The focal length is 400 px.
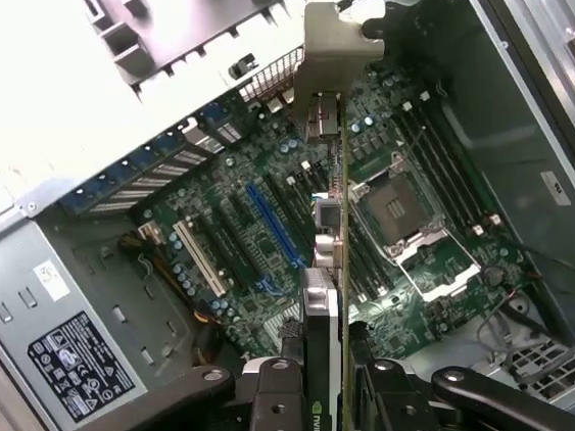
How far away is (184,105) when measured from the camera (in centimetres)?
26.5

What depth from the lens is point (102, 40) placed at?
389 millimetres

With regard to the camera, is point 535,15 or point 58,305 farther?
point 535,15

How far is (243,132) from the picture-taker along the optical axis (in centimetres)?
38.7

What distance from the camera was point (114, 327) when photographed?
0.290 meters

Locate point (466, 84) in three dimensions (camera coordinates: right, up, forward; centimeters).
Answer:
(15.5, 11.4, 34.1)

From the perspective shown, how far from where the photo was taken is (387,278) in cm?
40.7

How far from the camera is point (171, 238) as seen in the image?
0.415 meters

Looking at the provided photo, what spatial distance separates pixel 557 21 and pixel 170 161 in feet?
1.427

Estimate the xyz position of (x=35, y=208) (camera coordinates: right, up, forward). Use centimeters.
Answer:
(-16.8, 0.4, 27.1)

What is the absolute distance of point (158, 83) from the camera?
1.420 feet

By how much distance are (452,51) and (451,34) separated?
1.9cm

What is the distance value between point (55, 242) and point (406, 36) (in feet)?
1.098

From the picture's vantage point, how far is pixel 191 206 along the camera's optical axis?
417 millimetres

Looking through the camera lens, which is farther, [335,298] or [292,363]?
[335,298]

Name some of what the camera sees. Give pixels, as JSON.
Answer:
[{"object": "gpu", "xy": [336, 232]}]

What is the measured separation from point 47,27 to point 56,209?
249mm

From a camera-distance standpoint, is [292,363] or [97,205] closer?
[292,363]
